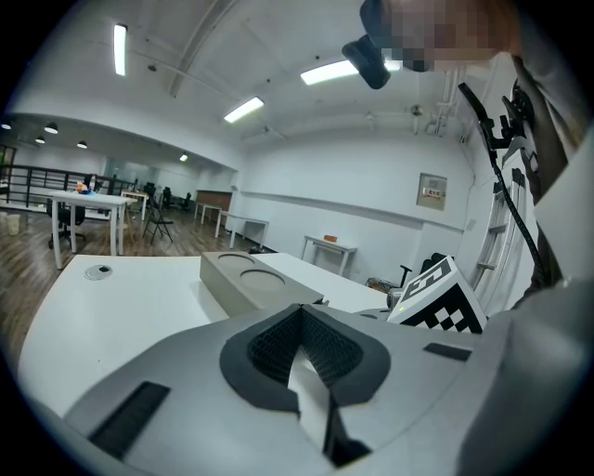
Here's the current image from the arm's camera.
Could you estimate how much farther point (x=263, y=125) is from the camera than point (x=339, y=232)?
Answer: By about 1.9 ft.
Need depth of the box at (x=246, y=278) from the camera.
Answer: Its depth is about 0.7 ft.
nearer the camera? point (x=264, y=145) or point (x=236, y=114)
Answer: Point (x=236, y=114), I think.
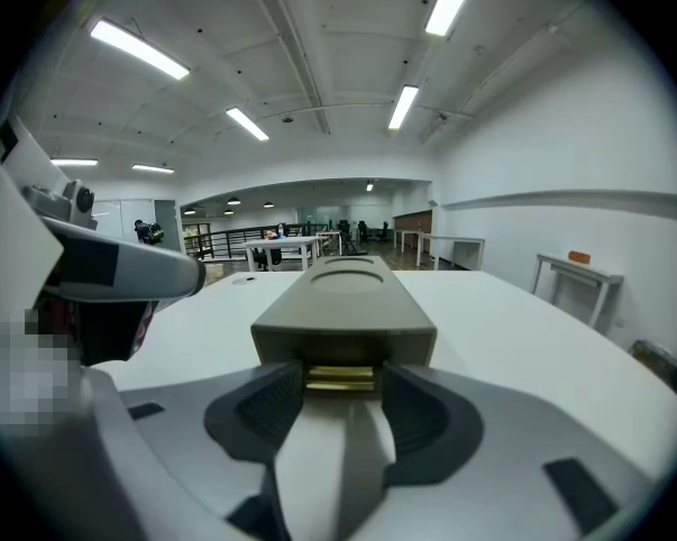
Could you estimate how much farther point (x=423, y=213) is from the camera than point (x=314, y=249)?
Answer: By about 7.8 ft.
Need depth of point (x=290, y=300) from the camera.
Answer: Its depth is about 0.4 ft.
nearer the camera? point (x=432, y=266) or the gold packet at (x=340, y=379)
Answer: The gold packet at (x=340, y=379), I think.
